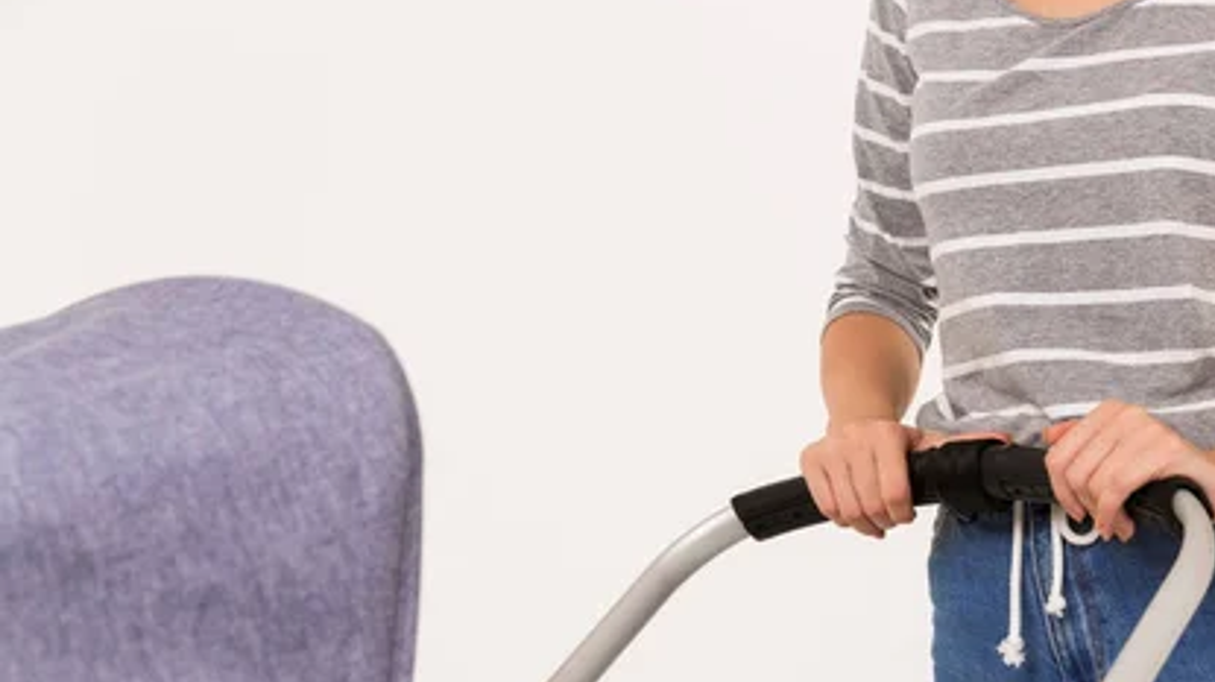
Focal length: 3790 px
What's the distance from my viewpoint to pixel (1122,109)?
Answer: Pixel (1122,109) lies at roughly 250 centimetres from the camera.
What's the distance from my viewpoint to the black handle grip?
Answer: The black handle grip lies at roughly 253 centimetres from the camera.
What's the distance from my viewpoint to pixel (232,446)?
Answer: Pixel (232,446) lies at roughly 205 centimetres from the camera.
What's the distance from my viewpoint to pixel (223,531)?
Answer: Pixel (223,531) lies at roughly 204 centimetres from the camera.
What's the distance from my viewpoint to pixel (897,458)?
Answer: Pixel (897,458) lies at roughly 256 centimetres from the camera.
